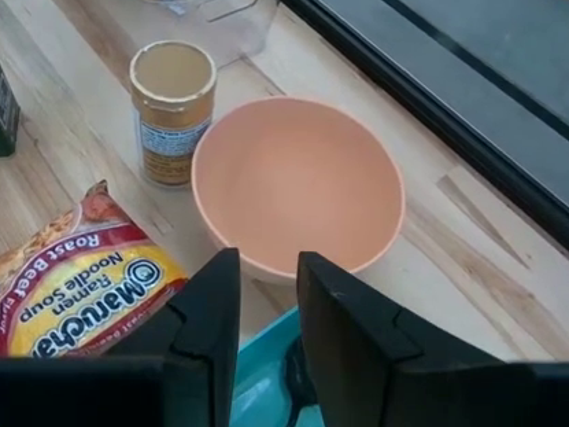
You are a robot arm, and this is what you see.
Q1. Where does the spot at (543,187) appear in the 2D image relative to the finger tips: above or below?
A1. above

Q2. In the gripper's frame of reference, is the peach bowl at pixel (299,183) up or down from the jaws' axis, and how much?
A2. 0.068 meters down

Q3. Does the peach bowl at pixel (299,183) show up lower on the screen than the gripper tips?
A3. no

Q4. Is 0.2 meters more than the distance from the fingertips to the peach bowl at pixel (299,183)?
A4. no

